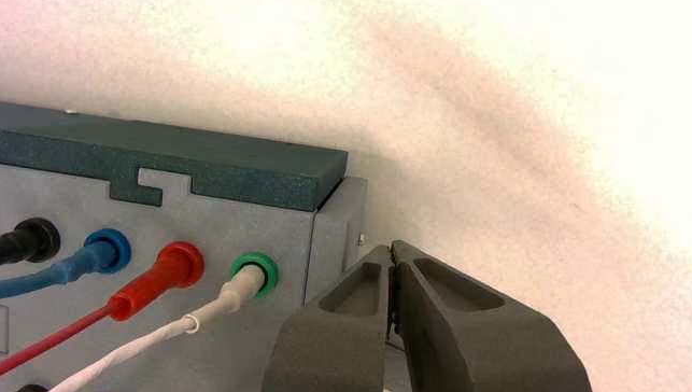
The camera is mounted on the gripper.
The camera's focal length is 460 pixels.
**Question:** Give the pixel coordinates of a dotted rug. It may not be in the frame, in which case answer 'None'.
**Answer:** None

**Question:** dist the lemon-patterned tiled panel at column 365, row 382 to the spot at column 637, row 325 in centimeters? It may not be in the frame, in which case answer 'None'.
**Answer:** None

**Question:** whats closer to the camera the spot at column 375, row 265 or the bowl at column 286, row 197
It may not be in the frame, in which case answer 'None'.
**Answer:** None

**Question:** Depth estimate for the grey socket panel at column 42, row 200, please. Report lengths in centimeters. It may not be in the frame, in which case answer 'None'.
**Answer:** 14.9 cm

